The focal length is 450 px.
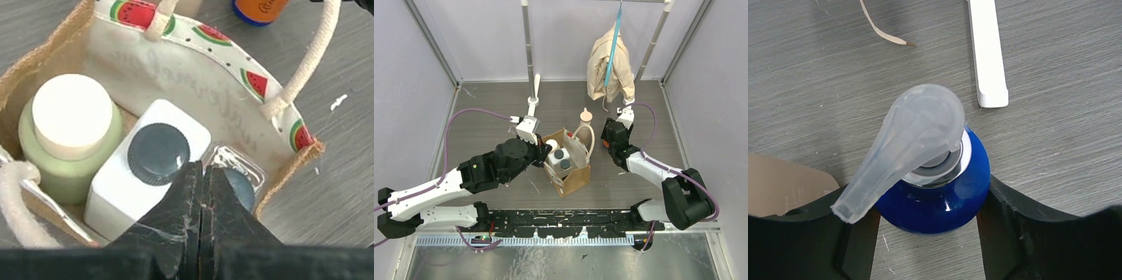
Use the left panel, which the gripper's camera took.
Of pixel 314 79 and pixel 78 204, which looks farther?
pixel 314 79

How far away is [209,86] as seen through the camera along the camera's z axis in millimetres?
383

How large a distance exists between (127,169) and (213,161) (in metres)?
0.055

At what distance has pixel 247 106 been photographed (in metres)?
0.366

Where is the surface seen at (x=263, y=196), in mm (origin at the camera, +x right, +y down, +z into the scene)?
(51, 38, 305)

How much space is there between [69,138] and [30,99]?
0.053 metres

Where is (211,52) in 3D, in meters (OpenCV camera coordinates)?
(0.019, -0.068, 0.349)

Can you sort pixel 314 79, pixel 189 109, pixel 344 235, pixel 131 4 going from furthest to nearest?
1. pixel 314 79
2. pixel 344 235
3. pixel 189 109
4. pixel 131 4

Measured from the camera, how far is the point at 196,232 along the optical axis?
0.090m

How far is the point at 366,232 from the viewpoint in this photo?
48.1cm

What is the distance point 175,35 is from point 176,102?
0.086 metres

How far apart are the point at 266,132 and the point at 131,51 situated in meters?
0.126

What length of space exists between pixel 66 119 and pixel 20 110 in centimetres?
6.7

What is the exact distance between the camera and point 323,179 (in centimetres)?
48.6

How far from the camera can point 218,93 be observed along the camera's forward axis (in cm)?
38.4

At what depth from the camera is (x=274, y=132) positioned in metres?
0.354

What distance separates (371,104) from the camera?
53.1 centimetres

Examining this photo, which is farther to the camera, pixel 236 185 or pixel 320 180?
pixel 320 180

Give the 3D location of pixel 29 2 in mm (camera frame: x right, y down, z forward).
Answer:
(-159, -139, 460)

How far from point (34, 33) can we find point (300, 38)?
0.298 metres

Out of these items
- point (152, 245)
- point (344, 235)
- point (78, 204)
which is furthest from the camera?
point (344, 235)

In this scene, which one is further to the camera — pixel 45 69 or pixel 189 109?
pixel 189 109

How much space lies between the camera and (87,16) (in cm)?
32.5
